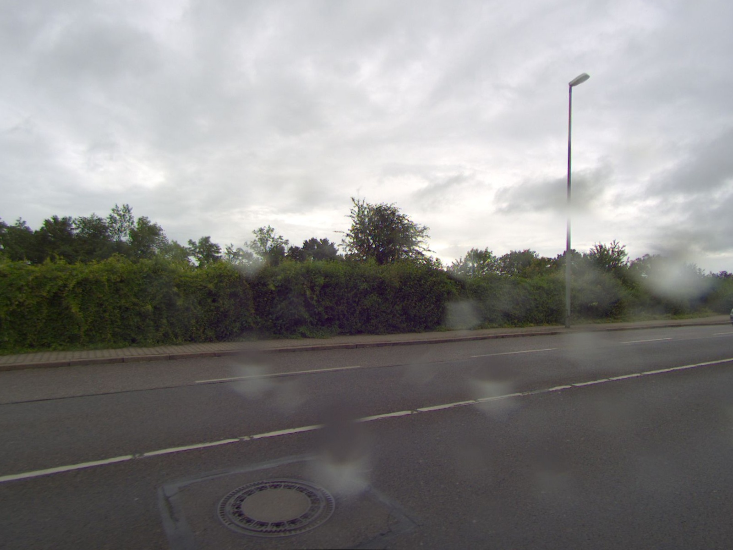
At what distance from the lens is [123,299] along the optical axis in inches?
442

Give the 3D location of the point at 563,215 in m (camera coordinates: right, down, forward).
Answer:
(8.31, -2.40, 19.51)

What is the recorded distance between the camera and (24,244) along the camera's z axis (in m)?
62.2

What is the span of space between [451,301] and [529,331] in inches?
124

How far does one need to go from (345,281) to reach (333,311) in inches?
42.0

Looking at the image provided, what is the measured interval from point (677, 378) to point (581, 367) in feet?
4.60

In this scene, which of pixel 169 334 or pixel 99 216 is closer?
pixel 169 334

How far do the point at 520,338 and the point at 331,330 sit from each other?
18.9 feet

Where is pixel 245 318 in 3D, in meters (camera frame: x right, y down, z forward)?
(-3.43, 1.18, 12.56)

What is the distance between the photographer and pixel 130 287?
11464mm

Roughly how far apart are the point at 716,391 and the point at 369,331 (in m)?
9.57

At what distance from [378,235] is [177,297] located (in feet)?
30.8

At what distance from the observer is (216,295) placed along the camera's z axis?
41.3ft

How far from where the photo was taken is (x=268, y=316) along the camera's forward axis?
13.3 metres

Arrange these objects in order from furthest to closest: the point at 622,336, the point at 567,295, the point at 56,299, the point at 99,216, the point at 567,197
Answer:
the point at 99,216
the point at 567,295
the point at 567,197
the point at 622,336
the point at 56,299

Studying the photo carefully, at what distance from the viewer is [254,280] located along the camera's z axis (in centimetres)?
1332

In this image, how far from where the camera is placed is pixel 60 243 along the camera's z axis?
65.7 m

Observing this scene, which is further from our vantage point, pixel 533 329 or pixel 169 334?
pixel 533 329

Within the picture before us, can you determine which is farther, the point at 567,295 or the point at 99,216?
the point at 99,216

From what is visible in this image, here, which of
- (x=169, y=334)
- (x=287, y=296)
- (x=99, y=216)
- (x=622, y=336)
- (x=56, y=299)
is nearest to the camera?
(x=56, y=299)

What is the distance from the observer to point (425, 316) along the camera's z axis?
16.6 metres

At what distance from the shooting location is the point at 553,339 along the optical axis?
1353 centimetres

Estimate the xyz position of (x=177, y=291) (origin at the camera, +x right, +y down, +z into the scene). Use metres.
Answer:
(-5.14, 0.43, 12.03)
